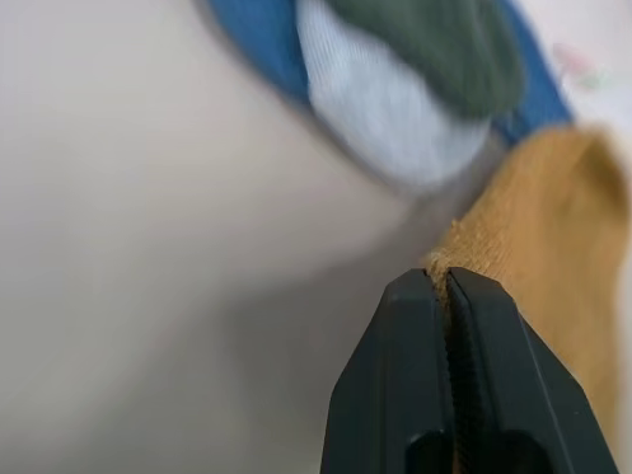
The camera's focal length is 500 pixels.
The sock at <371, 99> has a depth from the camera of 14.2 cm.
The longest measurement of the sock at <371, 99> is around 5.9 cm.
